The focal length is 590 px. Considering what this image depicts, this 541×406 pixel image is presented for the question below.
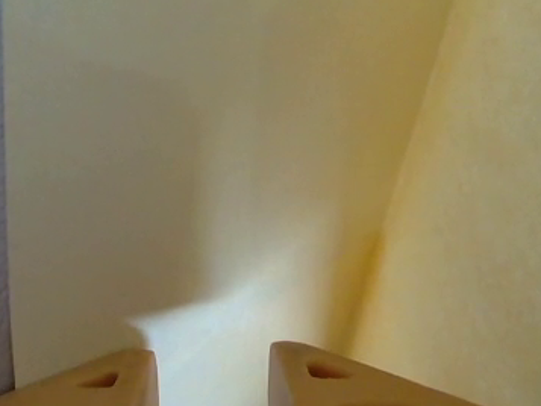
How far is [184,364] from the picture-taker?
0.351 ft

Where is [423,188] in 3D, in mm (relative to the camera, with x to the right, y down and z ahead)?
(28, -3, 115)

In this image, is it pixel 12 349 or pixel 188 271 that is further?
pixel 188 271

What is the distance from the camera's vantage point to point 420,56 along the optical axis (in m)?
0.118

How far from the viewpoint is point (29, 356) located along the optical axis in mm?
75

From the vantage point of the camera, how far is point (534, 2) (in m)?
0.085

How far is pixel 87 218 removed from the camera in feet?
0.235

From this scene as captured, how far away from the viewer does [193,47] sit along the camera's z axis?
0.072 metres

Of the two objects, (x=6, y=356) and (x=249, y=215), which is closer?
(x=6, y=356)

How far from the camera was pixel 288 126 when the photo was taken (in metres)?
0.096

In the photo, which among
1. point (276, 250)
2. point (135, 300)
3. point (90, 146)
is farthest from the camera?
point (276, 250)

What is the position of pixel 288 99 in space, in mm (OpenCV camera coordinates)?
(3, -16, 93)

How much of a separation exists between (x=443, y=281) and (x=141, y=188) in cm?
5.6

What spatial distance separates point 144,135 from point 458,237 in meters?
0.057

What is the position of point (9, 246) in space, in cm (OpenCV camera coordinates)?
(-3.0, 0.5, 6.5)

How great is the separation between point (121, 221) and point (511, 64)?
0.061 metres

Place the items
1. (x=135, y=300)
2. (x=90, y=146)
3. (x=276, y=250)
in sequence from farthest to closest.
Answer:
(x=276, y=250)
(x=135, y=300)
(x=90, y=146)

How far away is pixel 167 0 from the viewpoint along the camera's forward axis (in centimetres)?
6.5

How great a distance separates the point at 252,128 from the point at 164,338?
38 mm

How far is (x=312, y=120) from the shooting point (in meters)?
0.100

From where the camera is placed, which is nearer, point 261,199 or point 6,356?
point 6,356
